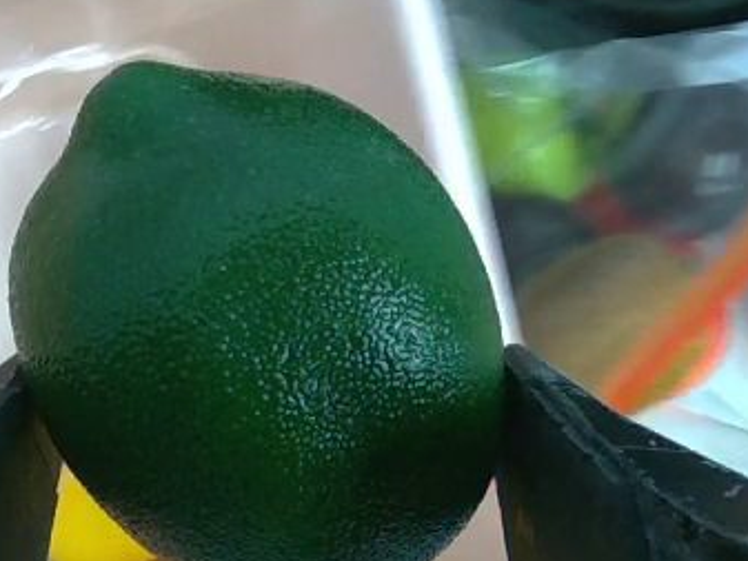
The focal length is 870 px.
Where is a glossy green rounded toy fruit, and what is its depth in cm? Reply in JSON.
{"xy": [256, 327], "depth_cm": 10.2}
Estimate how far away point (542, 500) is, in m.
0.12
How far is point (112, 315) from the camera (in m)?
0.11
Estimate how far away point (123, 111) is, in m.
0.12
